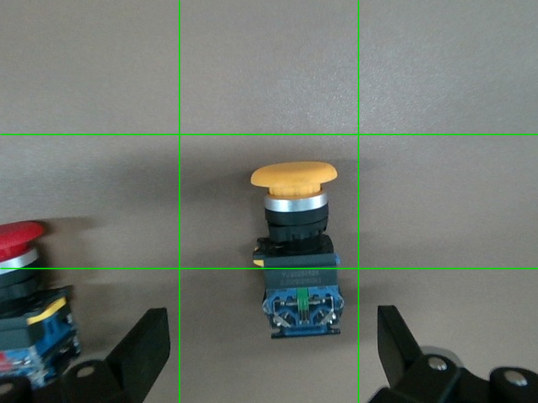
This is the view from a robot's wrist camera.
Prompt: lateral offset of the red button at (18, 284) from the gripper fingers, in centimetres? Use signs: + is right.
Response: -11.8

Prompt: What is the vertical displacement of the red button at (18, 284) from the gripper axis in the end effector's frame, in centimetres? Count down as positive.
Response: -1.3

